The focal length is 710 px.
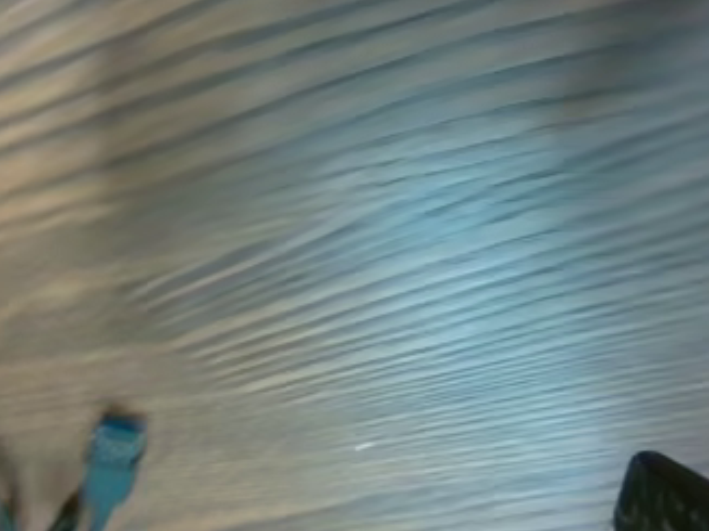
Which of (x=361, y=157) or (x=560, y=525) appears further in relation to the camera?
(x=560, y=525)

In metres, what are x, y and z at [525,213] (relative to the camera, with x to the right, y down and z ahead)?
(0.031, -0.010, 0.133)

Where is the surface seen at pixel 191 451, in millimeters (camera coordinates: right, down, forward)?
(-46, 52, 197)

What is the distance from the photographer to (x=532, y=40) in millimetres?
111

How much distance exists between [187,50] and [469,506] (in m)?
0.142

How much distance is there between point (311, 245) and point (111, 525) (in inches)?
5.78

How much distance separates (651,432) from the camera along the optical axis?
16.9 cm

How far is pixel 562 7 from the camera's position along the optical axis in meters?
0.108

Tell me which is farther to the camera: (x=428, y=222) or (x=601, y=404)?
(x=601, y=404)

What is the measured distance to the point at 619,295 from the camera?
14.3 centimetres

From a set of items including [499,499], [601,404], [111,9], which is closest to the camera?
[111,9]

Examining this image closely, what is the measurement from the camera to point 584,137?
0.122 metres

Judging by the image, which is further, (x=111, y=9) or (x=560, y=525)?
(x=560, y=525)

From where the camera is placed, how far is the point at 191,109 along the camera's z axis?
125mm

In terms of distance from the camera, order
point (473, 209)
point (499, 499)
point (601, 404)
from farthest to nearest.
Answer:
point (499, 499)
point (601, 404)
point (473, 209)

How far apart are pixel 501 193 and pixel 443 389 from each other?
0.183 ft

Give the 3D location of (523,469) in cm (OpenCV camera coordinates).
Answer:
(4.1, 5.1, 18.4)

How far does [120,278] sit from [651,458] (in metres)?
0.111

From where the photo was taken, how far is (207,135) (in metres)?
0.128

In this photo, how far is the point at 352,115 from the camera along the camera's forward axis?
0.123 meters

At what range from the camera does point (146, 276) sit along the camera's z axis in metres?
0.154

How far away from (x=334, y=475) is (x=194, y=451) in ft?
0.131

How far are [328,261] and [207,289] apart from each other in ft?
0.097
